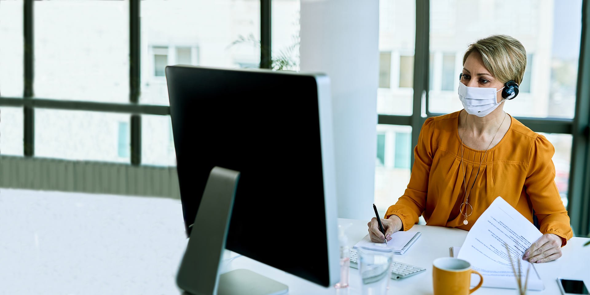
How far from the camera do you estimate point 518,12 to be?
11.4ft

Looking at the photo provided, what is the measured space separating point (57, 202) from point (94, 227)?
100 centimetres

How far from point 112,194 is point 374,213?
9.30 feet

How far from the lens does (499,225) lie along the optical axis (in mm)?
1439

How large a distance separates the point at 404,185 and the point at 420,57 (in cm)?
99

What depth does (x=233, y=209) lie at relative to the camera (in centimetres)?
115

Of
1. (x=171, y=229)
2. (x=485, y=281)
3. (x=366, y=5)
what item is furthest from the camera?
(x=171, y=229)

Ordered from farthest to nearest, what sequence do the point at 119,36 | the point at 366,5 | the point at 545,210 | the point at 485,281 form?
the point at 119,36, the point at 366,5, the point at 545,210, the point at 485,281

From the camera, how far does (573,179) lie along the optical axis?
347 cm

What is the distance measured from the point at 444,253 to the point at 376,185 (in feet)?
8.10

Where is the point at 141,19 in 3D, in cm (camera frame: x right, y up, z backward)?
(-139, 117, -456)

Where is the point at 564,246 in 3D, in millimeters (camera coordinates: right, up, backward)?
(870, -320, -1621)

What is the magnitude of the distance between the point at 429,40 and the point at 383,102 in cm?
56

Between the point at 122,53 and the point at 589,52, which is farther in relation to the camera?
the point at 122,53

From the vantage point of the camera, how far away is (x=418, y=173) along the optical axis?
2037mm

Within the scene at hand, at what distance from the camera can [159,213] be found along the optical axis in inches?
173

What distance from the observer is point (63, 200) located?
4723 mm

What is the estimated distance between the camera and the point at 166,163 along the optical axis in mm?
4785

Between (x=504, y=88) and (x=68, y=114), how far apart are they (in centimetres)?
422

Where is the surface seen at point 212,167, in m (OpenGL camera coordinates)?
(-0.19, -0.04, -1.15)

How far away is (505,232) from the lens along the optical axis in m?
1.45

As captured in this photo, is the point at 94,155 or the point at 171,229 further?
the point at 94,155

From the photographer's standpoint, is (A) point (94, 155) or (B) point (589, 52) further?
(A) point (94, 155)
